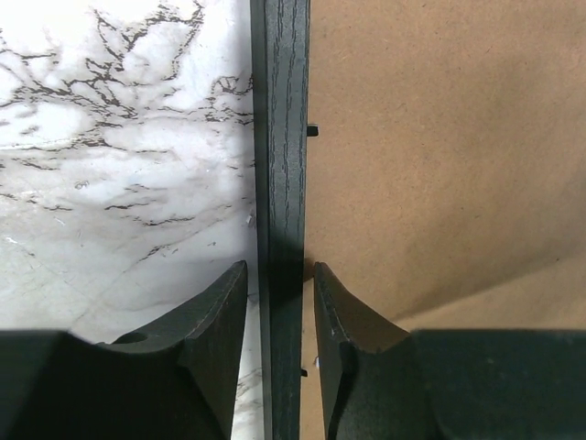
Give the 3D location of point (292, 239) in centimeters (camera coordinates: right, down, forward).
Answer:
(-0.1, 0.6, 13.9)

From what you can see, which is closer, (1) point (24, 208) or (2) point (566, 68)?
(1) point (24, 208)

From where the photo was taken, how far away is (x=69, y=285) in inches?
5.00

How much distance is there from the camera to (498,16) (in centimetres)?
14.3

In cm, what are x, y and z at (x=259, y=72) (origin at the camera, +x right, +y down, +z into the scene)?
(-1.2, -5.0, 11.8)

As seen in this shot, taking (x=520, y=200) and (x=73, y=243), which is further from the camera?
(x=520, y=200)

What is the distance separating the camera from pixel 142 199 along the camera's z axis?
12.6 centimetres

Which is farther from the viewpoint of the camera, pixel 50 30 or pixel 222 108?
pixel 222 108

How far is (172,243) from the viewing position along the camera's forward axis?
13.6 centimetres

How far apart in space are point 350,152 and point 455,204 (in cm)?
6.8

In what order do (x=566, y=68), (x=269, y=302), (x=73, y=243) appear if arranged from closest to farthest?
(x=73, y=243) < (x=269, y=302) < (x=566, y=68)

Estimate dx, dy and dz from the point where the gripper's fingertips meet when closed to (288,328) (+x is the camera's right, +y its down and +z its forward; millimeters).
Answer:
(4, 26, 7)

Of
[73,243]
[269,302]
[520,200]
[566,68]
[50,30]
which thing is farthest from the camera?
[520,200]

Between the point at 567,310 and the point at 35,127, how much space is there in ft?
1.073

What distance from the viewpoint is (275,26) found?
0.360ft

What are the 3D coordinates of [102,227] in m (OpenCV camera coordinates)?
(-0.068, 0.001, 0.124)

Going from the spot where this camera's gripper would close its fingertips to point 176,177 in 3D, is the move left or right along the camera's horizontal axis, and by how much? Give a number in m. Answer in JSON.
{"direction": "left", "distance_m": 0.036}

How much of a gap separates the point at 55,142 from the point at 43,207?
0.072 feet

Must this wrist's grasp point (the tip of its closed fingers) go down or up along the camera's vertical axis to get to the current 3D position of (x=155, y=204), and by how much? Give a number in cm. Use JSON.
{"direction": "up", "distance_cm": 2.6}

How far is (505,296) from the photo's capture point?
22.1 centimetres

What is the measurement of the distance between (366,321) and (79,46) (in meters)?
0.111

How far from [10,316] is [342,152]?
5.22 inches

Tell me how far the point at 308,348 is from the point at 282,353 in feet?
0.070

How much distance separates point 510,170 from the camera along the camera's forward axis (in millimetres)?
179

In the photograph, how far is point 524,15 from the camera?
14.7 cm

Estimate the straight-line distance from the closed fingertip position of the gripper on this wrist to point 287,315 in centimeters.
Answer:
2.1

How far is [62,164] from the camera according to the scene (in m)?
0.112
